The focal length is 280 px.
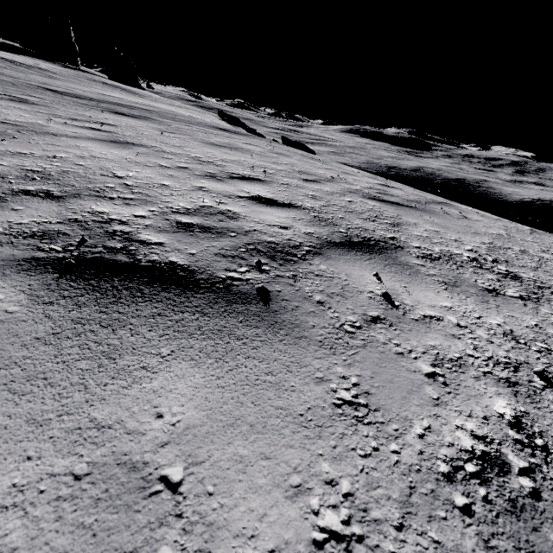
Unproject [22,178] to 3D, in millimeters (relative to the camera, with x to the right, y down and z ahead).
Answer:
(-1983, -767, 2162)

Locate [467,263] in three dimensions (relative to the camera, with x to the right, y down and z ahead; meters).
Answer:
(1.73, -0.11, 2.49)

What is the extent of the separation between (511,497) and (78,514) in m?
1.10

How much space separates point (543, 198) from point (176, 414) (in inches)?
4101

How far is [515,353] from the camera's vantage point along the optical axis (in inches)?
55.1

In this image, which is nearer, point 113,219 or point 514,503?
point 514,503

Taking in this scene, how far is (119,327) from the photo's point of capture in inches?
40.8

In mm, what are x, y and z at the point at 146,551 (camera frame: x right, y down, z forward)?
(-257, 544, 547)

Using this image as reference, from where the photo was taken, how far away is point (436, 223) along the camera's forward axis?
12.3 feet

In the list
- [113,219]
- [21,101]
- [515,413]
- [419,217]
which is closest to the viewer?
[515,413]

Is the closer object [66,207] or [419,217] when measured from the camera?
[66,207]

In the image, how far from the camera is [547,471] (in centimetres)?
87

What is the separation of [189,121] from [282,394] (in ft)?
42.1

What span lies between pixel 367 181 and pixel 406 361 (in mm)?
5723

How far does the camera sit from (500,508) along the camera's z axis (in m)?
0.74

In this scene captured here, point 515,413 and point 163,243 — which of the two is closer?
point 515,413

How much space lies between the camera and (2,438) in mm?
663

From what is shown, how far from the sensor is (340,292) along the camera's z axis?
1.59 metres

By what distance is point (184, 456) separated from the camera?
2.31 ft

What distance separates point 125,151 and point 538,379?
15.4ft

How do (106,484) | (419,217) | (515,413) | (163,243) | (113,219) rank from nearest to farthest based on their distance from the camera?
(106,484), (515,413), (163,243), (113,219), (419,217)

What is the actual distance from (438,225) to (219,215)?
9.69 feet

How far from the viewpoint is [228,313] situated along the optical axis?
1.23 m
